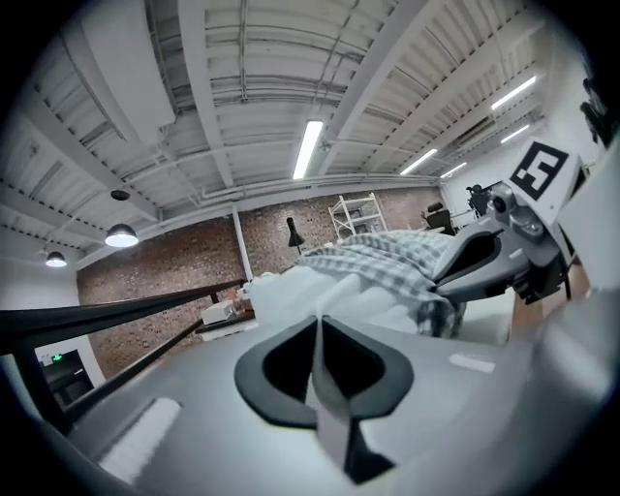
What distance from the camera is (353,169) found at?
3.79m

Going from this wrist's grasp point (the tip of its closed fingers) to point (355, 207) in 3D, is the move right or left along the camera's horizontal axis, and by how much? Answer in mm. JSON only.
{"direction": "right", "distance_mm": 1003}

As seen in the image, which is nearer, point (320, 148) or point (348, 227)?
point (320, 148)

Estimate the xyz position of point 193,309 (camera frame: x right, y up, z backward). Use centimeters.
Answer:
(-240.6, -128.9, -227.9)

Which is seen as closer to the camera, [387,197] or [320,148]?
[320,148]

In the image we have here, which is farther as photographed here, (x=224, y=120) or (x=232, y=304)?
(x=224, y=120)

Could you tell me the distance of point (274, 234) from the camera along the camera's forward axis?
3050mm

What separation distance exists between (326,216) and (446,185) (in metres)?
4.94

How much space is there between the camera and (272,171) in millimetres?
2921

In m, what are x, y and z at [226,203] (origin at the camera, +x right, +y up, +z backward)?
(-1.841, 0.847, -2.726)

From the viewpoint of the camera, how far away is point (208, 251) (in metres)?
2.60

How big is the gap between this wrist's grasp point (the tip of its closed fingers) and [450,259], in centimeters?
15.7

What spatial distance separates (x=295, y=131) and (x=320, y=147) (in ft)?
1.77

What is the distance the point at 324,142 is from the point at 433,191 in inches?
237.39

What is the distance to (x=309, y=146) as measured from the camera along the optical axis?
178.2 centimetres

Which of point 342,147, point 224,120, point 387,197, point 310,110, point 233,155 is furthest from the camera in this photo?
point 387,197

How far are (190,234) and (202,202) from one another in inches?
30.13

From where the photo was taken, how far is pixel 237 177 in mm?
2681

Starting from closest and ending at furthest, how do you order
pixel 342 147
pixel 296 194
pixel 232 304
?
pixel 232 304, pixel 342 147, pixel 296 194

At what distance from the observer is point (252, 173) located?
9.037ft

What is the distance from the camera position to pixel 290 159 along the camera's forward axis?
2.72 m

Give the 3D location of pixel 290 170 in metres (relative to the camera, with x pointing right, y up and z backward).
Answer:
(-0.552, 1.673, -3.057)

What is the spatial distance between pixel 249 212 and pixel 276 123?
1837mm

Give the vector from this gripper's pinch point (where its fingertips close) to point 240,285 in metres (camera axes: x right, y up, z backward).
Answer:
(-1.392, -0.709, -2.412)

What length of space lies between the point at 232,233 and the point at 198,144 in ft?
5.78

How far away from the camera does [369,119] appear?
83.94 inches

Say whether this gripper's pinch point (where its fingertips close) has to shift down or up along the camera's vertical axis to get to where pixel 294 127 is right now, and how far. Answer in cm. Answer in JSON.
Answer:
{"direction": "up", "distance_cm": 193.0}
